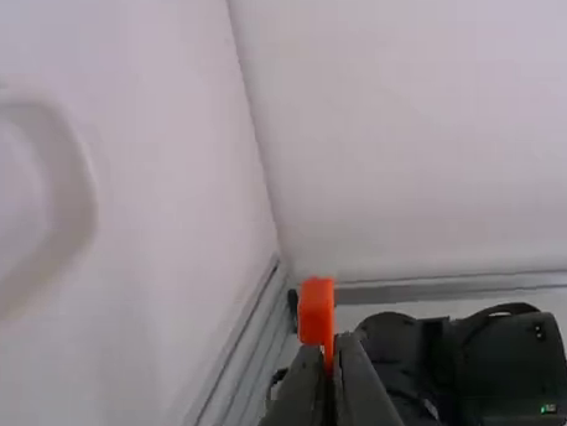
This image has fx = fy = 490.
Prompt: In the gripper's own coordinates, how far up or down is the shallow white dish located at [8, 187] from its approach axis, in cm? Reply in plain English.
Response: For the arm to point straight at the shallow white dish located at [8, 187], its up/down shift in the end effector's frame is 9cm down.

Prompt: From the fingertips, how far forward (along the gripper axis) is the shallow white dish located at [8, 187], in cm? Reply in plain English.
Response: Along where the gripper points, the separation between its tips and the shallow white dish located at [8, 187] is 25cm.

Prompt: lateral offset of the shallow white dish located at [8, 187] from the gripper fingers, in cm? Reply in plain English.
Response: The sideways correction needed to align the end effector with the shallow white dish located at [8, 187] is 24cm to the left.

